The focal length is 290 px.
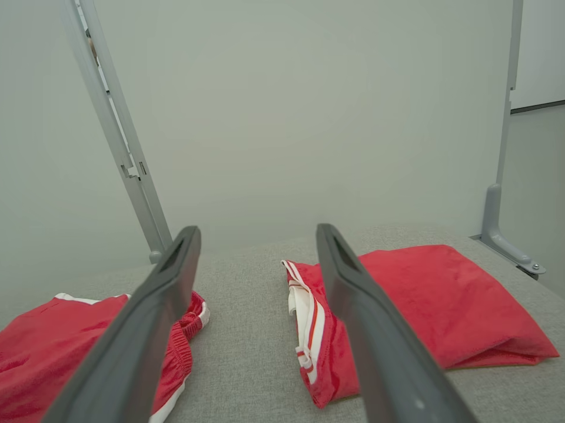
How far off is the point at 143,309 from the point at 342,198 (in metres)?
0.812

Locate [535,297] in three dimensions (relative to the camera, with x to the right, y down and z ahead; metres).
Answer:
(0.270, 0.092, 0.334)

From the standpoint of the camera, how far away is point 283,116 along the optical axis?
2.448 ft

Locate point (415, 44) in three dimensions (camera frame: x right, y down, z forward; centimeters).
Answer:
(32.3, -40.8, 73.6)

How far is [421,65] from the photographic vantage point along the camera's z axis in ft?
2.482

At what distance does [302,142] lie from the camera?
2.553ft

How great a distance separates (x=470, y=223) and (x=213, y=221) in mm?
777

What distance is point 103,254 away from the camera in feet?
2.664

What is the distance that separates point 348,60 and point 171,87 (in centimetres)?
43.5

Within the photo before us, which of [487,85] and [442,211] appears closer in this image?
[487,85]

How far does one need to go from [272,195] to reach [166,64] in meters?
0.424

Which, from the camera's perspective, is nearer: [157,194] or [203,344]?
[203,344]

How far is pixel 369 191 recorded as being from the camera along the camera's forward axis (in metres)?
0.858

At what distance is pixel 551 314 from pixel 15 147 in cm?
106.6

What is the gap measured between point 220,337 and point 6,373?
0.629 ft

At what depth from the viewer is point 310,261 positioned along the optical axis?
43.3 centimetres

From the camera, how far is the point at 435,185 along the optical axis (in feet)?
2.904

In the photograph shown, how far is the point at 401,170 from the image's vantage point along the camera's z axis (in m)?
0.850

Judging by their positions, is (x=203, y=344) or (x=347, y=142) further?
(x=347, y=142)

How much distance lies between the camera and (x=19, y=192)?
71.0 cm

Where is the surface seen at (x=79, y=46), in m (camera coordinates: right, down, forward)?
(-0.470, -0.389, 0.613)

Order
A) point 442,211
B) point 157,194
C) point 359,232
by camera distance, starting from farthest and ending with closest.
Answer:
point 442,211 → point 157,194 → point 359,232

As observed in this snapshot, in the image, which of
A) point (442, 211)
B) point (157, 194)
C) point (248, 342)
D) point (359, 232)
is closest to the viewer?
point (248, 342)
